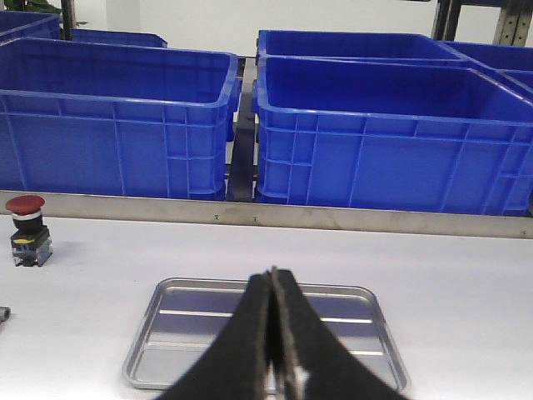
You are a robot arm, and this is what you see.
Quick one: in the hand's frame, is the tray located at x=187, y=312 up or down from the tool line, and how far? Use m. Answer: 0.184 m down
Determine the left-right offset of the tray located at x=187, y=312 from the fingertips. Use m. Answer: 0.078 m to the left
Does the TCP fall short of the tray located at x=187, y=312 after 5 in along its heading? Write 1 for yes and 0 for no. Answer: 1
